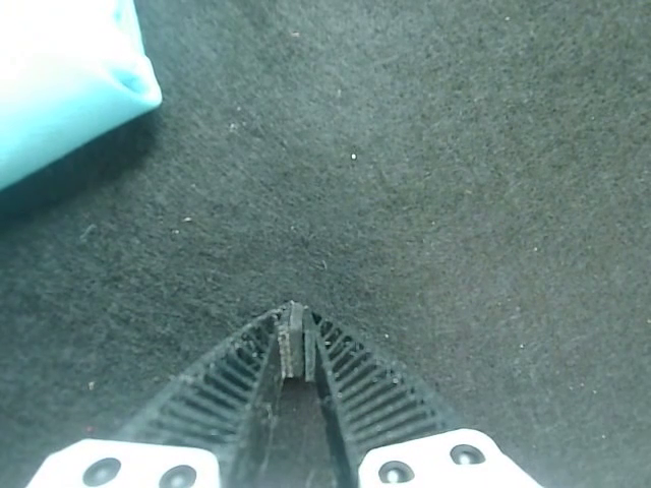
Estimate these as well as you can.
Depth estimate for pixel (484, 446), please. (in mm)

78 mm

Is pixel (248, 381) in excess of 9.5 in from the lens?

No

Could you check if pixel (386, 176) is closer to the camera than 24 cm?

Yes

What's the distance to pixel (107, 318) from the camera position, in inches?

5.1 in

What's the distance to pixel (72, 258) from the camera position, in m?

0.127 m

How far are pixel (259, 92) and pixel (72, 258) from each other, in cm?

7.0 cm

